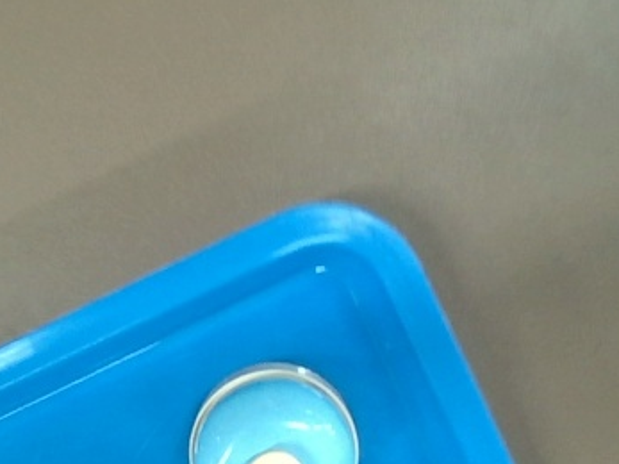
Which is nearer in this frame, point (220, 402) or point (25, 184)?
point (220, 402)

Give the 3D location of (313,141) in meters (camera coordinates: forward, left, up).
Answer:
(0.269, -0.001, 0.034)

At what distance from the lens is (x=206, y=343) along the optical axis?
0.265 meters

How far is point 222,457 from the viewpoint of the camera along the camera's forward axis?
0.226 m

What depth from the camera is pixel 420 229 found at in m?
0.270

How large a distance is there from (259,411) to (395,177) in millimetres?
104

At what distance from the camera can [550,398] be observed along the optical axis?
272 mm

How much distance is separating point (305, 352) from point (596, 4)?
0.176 meters

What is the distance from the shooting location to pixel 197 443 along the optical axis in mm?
237

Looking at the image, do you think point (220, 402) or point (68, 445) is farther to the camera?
point (68, 445)

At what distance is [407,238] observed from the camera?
0.887 ft

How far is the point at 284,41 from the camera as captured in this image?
0.269 meters

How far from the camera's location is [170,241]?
26.7 cm

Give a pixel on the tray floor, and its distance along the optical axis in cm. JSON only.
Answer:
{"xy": [81, 429], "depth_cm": 26.2}

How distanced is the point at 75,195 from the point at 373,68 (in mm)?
125

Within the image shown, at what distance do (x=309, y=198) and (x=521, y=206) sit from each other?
83 millimetres

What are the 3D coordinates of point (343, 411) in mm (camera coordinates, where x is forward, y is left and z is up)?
(245, -12, -64)
